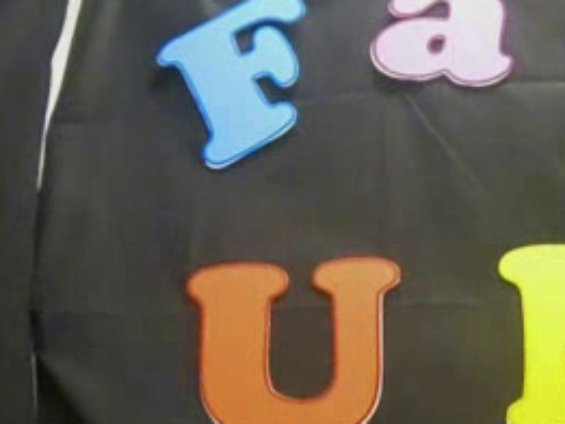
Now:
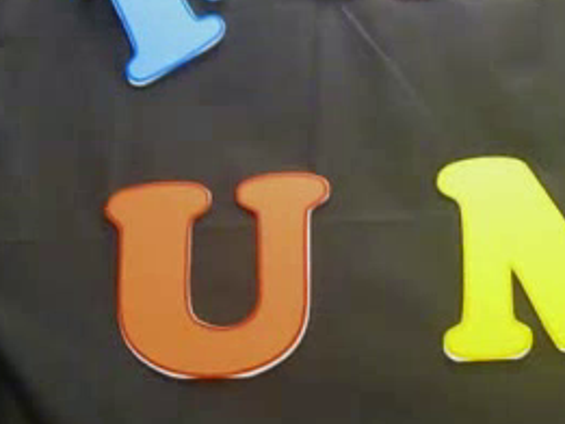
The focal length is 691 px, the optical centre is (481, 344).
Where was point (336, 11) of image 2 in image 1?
[401, 102]
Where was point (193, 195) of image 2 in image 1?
[271, 277]
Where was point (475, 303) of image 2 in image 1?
[534, 380]
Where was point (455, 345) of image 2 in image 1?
[517, 418]
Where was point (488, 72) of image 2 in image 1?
[543, 162]
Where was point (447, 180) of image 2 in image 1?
[507, 266]
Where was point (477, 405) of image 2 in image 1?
out of view
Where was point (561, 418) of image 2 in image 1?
out of view
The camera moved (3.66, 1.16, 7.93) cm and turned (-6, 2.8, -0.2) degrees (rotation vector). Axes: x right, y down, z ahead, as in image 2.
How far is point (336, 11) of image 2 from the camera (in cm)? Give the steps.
Same point in image 1: (401, 102)
Lens distortion: too large to triangulate
Estimated depth: about 87.3 cm
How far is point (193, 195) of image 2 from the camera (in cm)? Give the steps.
Same point in image 1: (271, 277)
Lens distortion: too large to triangulate
Estimated depth: about 85.2 cm
